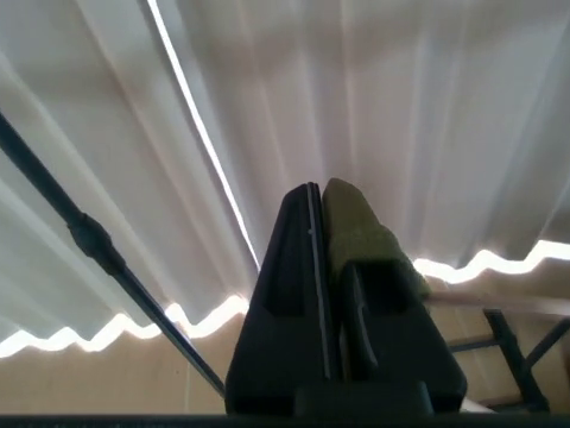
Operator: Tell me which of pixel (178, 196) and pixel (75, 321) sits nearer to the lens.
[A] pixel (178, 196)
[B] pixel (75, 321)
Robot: [A] pixel (178, 196)
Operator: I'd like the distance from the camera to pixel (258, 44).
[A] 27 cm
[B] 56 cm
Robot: [B] 56 cm
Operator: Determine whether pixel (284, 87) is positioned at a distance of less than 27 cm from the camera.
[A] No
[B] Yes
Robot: [A] No
